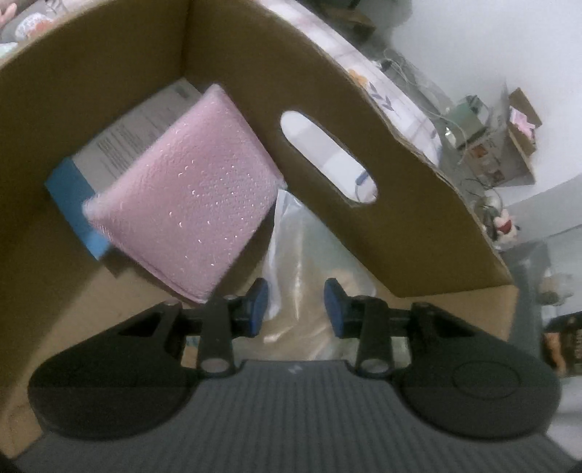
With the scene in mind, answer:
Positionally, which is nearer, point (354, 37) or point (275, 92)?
point (275, 92)

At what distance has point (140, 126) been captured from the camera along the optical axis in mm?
165

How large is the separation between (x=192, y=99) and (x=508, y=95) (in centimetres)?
151.7

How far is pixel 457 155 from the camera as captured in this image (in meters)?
1.16

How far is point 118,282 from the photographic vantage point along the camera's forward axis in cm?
14.5

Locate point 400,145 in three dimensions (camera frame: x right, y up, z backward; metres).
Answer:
(0.053, 0.039, -0.124)

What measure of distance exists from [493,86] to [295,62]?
1.55m

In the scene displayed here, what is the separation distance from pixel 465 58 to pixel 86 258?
1.66m

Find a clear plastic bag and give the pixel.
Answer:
(309, 254)

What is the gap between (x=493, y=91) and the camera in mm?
1051

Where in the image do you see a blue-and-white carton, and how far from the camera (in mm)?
(120, 142), 156 mm

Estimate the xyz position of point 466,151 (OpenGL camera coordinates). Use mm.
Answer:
(855, 360, -1120)

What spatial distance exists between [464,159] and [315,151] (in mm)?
1270

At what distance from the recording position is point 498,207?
3.233 ft

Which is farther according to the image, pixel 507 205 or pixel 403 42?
pixel 403 42

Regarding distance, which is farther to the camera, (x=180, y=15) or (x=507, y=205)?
(x=507, y=205)

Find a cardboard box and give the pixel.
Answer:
(363, 108)

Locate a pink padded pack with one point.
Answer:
(189, 196)

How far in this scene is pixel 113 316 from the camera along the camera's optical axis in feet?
0.45

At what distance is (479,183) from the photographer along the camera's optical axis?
1.14 meters

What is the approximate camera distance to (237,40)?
129 mm
